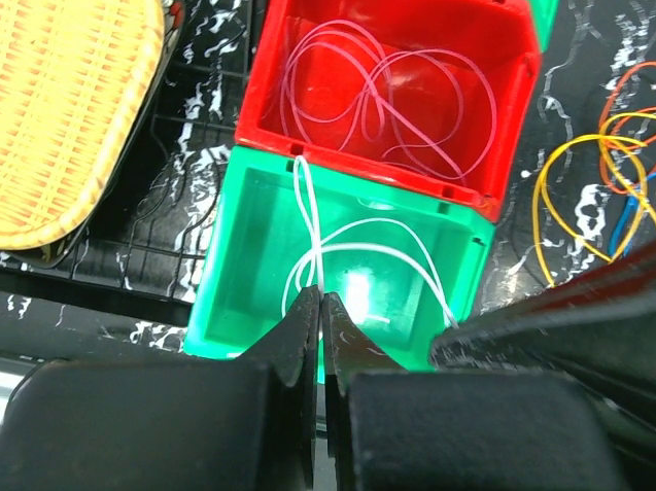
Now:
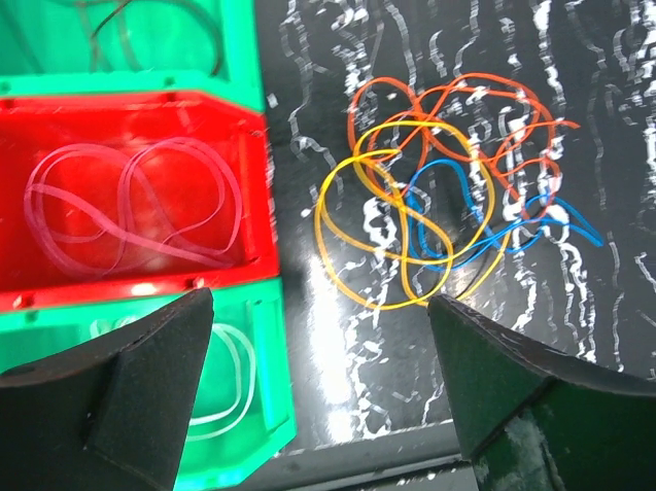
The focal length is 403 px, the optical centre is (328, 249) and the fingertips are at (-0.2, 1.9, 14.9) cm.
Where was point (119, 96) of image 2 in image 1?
out of view
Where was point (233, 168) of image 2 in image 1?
[497, 98]
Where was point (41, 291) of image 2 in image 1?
[307, 146]
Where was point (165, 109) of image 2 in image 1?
[484, 7]
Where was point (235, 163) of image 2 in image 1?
[501, 94]
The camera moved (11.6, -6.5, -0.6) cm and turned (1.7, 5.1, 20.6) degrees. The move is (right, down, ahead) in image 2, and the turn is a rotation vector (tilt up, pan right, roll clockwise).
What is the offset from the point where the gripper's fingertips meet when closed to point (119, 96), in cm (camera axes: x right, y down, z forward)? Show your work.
Same point in image 1: out of view, so can't triangulate
Depth by eye ≈ 23.3 cm
Right of the camera ≈ -12.2 cm
Down from the camera ≈ -9.0 cm
From the fingertips = (right, down, depth) - fingertips = (-12.2, -9.0, 23.3) - (-0.2, 1.9, 14.9) = (-12.0, -10.9, 8.4) cm
Is that point where the fingertips would close? no
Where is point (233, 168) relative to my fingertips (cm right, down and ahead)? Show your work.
Same point in image 1: (497, 98)
Lens distortion: small
With the camera's turn undone = (497, 98) rotated by (-1.7, -5.1, -20.6) degrees = (397, 74)
Shift in x = 397 - 233 = 164 px
Pixels from centre = 397 - 328 = 69 px
Depth = (focal length × move right - pixels from centre × move ahead) / shift = (403 × 11.6 - 69 × (-0.6)) / 164 = (4674.8 - (-41.4)) / 164 = 4716.2 / 164 = 28.8 cm
Right of the camera = (x - centre x) × depth / focal length = (233 - 328) × 28.8 / 403 = -6.8 cm
Down from the camera = (y - centre y) × depth / focal length = (168 - 249) × 28.8 / 403 = -5.8 cm
From the fingertips = (right, down, depth) - fingertips = (-6.8, -5.8, 28.8) - (-0.2, 1.9, 14.9) = (-6.6, -7.7, 13.9) cm
Is that point where the fingertips would close? no
